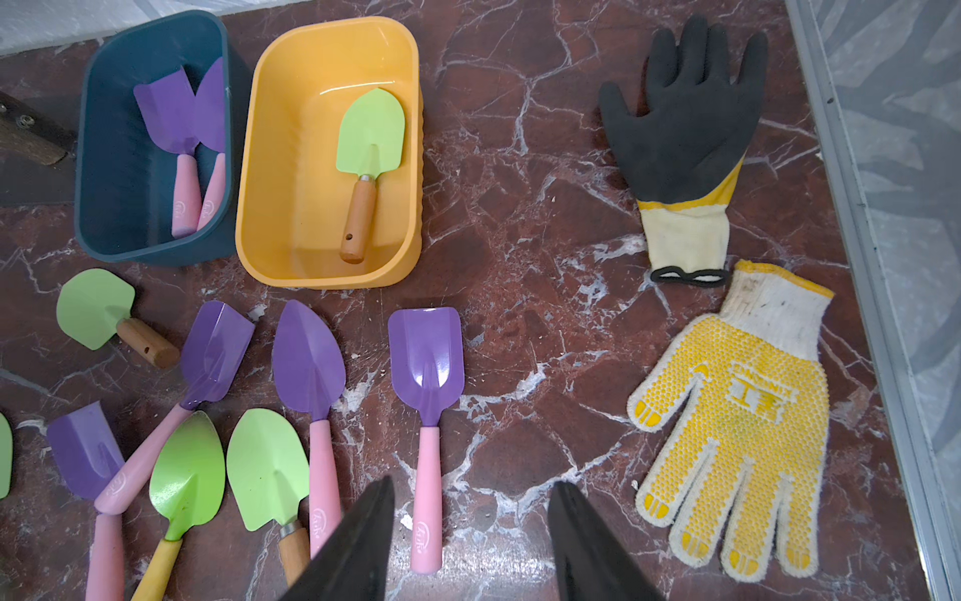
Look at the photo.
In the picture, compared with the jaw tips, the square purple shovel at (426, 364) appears higher.
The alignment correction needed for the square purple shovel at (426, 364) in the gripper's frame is 4.2 centimeters to the left and 10.1 centimeters down.
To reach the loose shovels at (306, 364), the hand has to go left.
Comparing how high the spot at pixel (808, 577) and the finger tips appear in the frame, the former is lower.
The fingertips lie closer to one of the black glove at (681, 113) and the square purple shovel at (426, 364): the square purple shovel.
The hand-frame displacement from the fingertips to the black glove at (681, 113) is 19.0 centimeters to the right, 9.4 centimeters up and 28.3 centimeters forward.
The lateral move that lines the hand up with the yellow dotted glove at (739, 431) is 22.1 centimeters to the right.
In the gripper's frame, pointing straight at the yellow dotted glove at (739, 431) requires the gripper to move down.
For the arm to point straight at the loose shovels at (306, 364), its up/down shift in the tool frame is 11.1 centimeters down.
